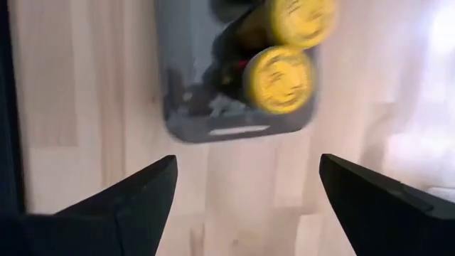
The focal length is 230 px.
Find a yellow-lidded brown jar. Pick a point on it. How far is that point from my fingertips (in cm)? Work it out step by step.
Where the fingertips would meet: pixel (248, 166), depth ~ 10.9 cm
Yellow-lidded brown jar: pixel (279, 88), depth ~ 16.3 cm
Ahead = object depth - fingertip depth = 16.3 - 10.9 = 5.4 cm
Right of the fingertips ~ 2.7 cm
Down from the fingertips ~ -4.6 cm
Straight-line distance = sqrt(ahead**2 + right**2 + down**2) = sqrt(5.4**2 + 2.7**2 + (-4.6)**2) = 7.6 cm
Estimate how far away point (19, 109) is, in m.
0.22
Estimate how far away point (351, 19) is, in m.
0.29
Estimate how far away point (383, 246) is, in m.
0.07
